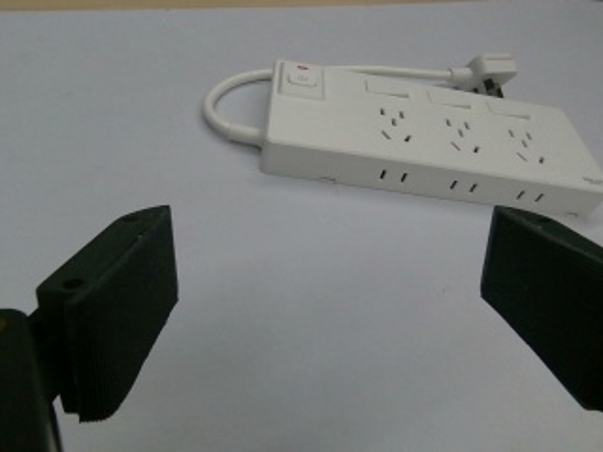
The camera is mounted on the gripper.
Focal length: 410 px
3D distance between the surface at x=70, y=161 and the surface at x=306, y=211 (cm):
13.2
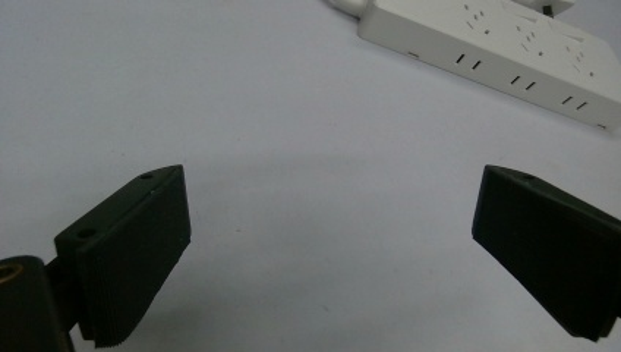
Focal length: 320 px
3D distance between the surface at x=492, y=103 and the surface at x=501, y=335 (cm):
15.4
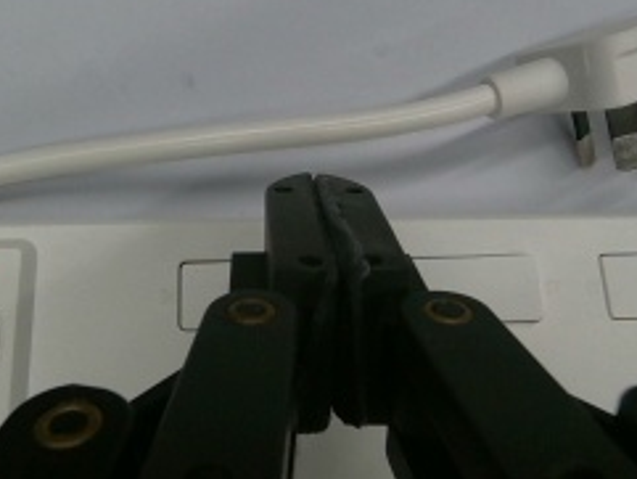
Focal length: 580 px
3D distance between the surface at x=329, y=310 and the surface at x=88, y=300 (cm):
5.5
